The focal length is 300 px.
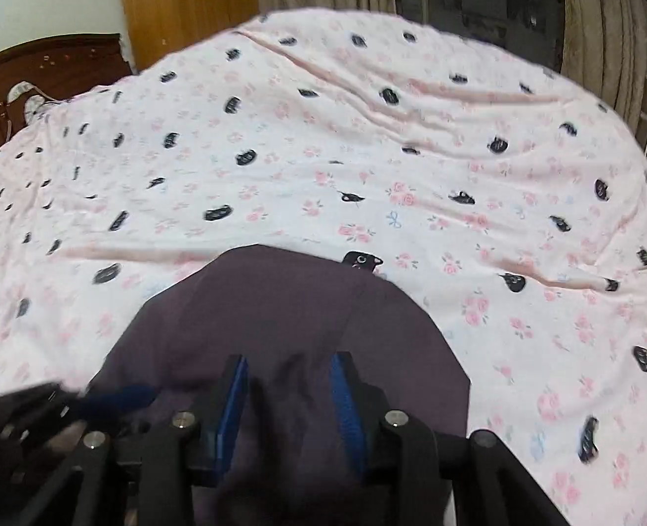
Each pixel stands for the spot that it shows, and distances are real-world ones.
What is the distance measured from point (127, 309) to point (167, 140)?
382 mm

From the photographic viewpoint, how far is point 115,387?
0.488 feet

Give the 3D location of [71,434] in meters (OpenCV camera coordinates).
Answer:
(-0.140, 0.096, 0.107)

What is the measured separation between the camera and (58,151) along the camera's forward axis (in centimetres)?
52.5

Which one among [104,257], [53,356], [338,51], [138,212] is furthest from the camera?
[338,51]

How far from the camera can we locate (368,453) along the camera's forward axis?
65mm

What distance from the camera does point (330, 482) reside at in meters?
0.104

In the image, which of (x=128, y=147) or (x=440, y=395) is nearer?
(x=440, y=395)

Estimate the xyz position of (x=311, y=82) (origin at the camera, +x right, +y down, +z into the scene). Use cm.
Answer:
(-1.1, -29.2, 43.2)

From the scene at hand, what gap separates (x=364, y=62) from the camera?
42.0 centimetres

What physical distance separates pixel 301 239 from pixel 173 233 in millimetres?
127

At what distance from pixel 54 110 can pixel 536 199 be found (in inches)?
44.54

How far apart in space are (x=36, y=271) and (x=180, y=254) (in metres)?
0.231

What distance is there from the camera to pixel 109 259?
25.6 cm

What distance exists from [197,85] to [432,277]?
0.520 meters

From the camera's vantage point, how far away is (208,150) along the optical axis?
0.445 meters

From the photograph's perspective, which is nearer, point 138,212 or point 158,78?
point 138,212

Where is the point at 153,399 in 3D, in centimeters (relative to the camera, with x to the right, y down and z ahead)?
(-10.1, 8.2, 15.0)

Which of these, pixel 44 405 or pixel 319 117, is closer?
pixel 44 405

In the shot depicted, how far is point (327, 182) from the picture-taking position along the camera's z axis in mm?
324

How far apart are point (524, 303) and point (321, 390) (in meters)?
0.186

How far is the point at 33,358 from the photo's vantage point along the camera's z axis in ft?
0.545

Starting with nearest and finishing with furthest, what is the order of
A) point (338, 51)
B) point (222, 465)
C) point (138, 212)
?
point (222, 465) < point (138, 212) < point (338, 51)
